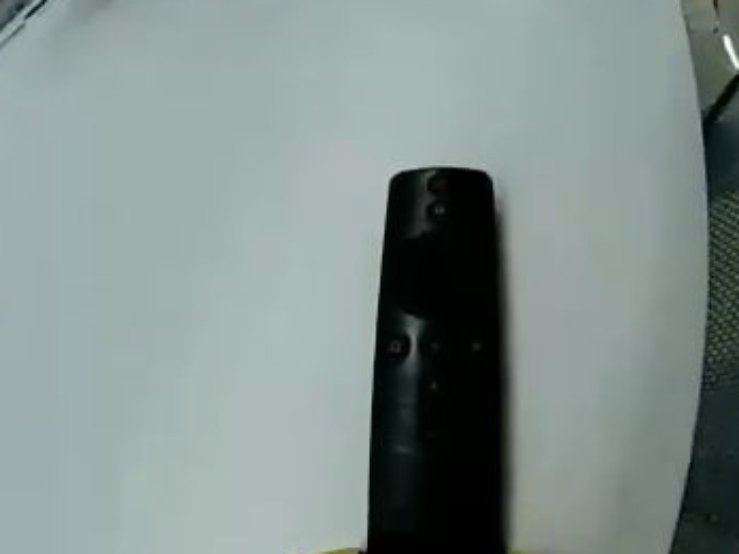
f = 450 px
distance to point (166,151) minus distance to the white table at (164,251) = 3 cm
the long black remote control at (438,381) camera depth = 11 cm
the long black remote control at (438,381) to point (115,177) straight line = 21 cm
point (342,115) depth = 20 cm
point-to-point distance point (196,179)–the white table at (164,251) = 4 cm
